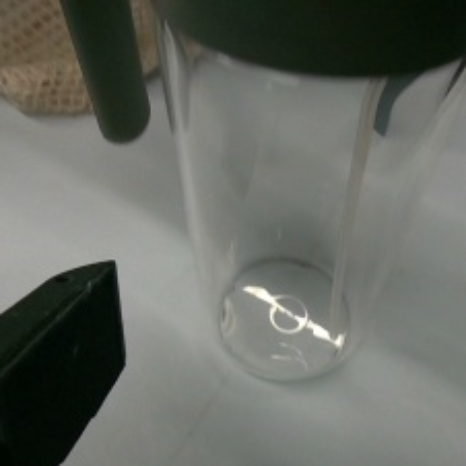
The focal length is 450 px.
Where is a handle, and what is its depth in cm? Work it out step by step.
Location: (114, 83)
Edge pixels: (84, 74), (139, 57)
Size in the image = √((139 − 84)² + (74 − 57)²) = 58 px
Real size ≈ 1.4 cm
Depth = focal length × real size / size in the image = 450 × 1.4 / 58 = 10.9 cm
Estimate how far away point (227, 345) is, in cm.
16.1
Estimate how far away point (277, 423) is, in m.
0.15
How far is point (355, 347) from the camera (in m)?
0.17
